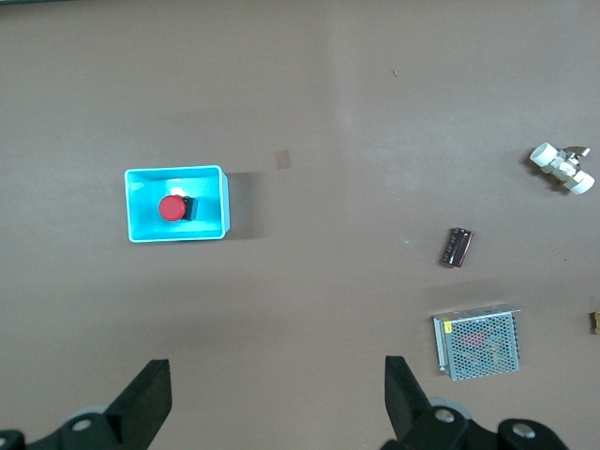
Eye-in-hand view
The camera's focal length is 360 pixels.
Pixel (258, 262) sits 61 cm from the camera.
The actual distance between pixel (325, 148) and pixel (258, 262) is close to 22 cm.
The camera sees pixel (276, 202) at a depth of 60 cm.
